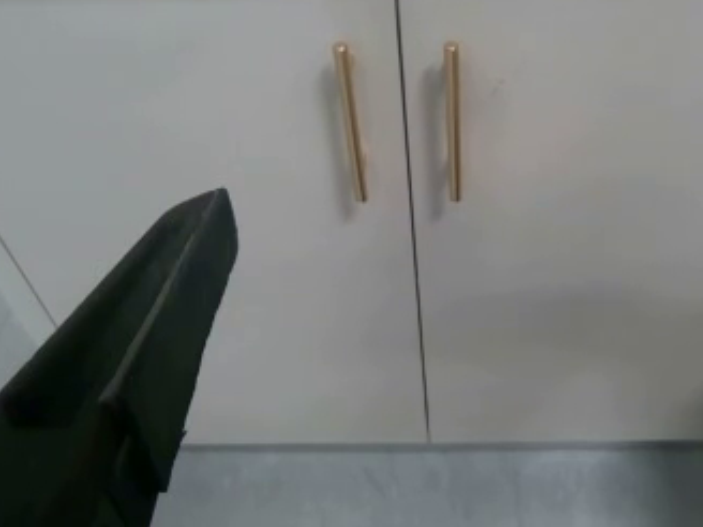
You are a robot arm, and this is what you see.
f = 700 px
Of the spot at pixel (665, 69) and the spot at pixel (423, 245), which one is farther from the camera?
The spot at pixel (423, 245).
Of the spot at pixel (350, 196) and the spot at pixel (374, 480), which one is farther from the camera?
The spot at pixel (374, 480).
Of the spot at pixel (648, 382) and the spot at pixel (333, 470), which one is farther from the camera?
The spot at pixel (333, 470).
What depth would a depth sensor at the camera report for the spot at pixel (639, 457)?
Estimated at 1046 millimetres.
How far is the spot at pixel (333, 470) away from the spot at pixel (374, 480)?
Estimated: 68 millimetres.
